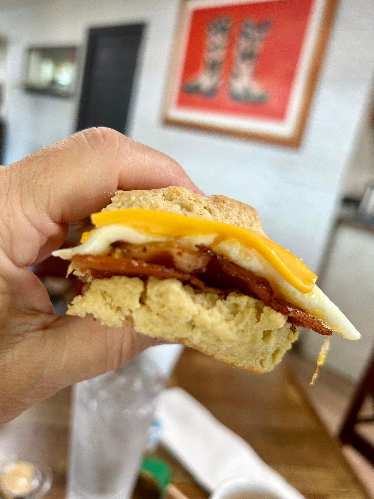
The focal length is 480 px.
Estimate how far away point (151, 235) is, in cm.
16.5
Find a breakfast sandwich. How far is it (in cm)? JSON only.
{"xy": [197, 276], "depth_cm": 17.5}
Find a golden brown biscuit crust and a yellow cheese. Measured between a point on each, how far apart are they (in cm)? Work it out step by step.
Golden brown biscuit crust: pixel (190, 205), depth ≈ 17.8 cm
Yellow cheese: pixel (211, 226), depth ≈ 16.0 cm
Difference across the image ≈ 1.1 cm
Depth difference = 17.8 − 16.0 = 1.8 cm
Total distance = √(difference across the image² + depth difference²) = √(1.1² + 1.8²) = 2.1 cm
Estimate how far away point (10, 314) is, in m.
0.174
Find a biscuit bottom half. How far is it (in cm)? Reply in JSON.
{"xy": [191, 318], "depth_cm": 16.1}
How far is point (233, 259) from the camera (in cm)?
16.8
